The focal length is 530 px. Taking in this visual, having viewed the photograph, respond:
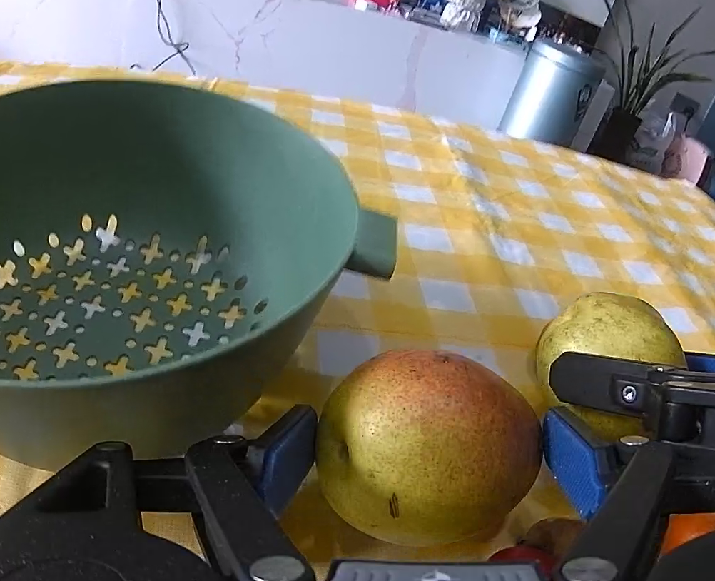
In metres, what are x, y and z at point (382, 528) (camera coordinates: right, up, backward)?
(0.005, -0.061, -0.128)

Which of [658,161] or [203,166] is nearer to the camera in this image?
[203,166]

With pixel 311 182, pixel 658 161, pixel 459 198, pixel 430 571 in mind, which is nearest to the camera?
pixel 430 571

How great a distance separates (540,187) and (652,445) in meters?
0.408

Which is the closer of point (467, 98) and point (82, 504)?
point (82, 504)

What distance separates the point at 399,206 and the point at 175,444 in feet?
0.854

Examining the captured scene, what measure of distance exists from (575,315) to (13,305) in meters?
0.251

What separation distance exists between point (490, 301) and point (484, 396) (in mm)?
184

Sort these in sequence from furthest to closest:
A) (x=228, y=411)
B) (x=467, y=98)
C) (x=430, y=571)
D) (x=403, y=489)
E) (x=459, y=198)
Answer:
(x=467, y=98) > (x=459, y=198) > (x=228, y=411) > (x=403, y=489) > (x=430, y=571)

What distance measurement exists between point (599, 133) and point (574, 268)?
181.7 centimetres

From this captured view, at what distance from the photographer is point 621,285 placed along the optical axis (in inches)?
14.36

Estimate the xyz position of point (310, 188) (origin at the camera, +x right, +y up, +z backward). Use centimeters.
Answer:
(-2.1, 4.3, -22.4)

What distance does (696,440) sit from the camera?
11.6 cm

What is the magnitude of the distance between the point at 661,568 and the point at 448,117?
1.829 m

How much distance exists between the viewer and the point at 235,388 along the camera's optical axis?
14.3cm

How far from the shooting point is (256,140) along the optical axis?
0.801 feet

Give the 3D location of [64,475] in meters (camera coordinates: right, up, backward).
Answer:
(-0.056, -0.034, -0.085)

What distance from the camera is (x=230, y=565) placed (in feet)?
0.215

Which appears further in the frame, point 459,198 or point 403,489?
point 459,198

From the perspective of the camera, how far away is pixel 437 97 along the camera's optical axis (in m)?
1.695

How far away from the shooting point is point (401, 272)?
310mm

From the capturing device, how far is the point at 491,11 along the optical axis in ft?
5.511

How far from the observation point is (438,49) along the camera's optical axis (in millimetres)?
1589
